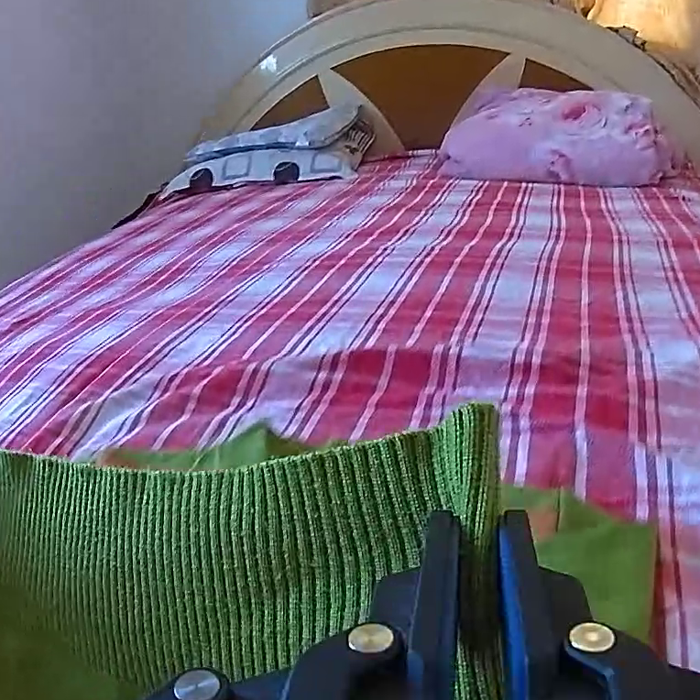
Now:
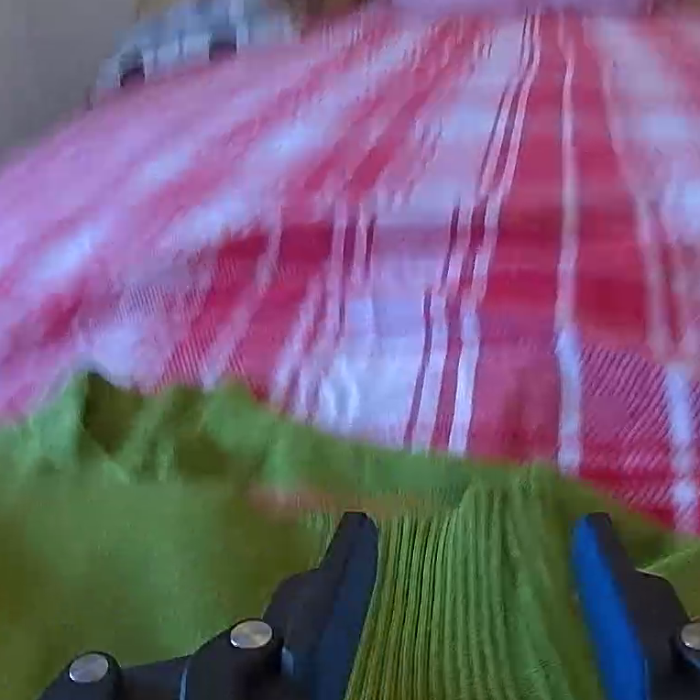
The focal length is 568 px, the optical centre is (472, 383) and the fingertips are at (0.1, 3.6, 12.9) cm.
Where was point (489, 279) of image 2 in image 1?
[535, 396]
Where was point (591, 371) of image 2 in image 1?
[594, 449]
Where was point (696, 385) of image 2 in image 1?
[653, 456]
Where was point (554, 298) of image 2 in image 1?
[574, 408]
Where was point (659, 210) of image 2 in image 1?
[643, 357]
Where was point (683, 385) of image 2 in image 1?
[645, 456]
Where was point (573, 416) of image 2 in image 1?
[582, 471]
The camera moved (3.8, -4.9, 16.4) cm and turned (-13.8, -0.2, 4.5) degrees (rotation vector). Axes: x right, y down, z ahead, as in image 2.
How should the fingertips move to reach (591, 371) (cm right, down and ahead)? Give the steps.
Same point in image 1: (594, 449)
Lens distortion: small
Corrected for the turn = (594, 449) rotated by (13.8, 0.2, -4.5) degrees = (596, 302)
Shift in y = 302 - 371 = -69 px
Pixels from centre = 302 - 383 = -81 px
Depth = (focal length * move down - pixels from centre * move ahead) / shift = (568 * (-4.9) - (-81) * 16.4) / (-69) = (-2783.2 - (-1328.4)) / (-69) = -1454.8 / (-69) = 21.1 cm
Right of the camera = (x - centre x) * depth / focal length = (591 - 472) * 21.1 / 568 = 4.4 cm
Down from the camera = (y - centre y) * depth / focal length = (371 - 383) * 21.1 / 568 = -0.4 cm
Offset = (right, down, depth) - fingertips = (4.4, -0.4, 21.1) - (0.1, 3.6, 12.9) = (4.3, -4.0, 8.2) cm
If I closed now, would that point be between the fingertips? no
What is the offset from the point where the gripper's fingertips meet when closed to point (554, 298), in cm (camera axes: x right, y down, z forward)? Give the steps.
Same point in image 1: (574, 408)
Lens distortion: too large to triangulate
Estimated depth ≈ 25.0 cm
Right of the camera = (x - centre x) * depth / focal length = (554 - 472) * 25.0 / 568 = 3.6 cm
Down from the camera = (y - centre y) * depth / focal length = (298 - 383) * 25.0 / 568 = -3.7 cm
Offset = (right, down, depth) - fingertips = (3.6, -3.7, 25.0) - (0.1, 3.6, 12.9) = (3.5, -7.3, 12.1) cm
If I closed now, would that point be between the fingertips? no
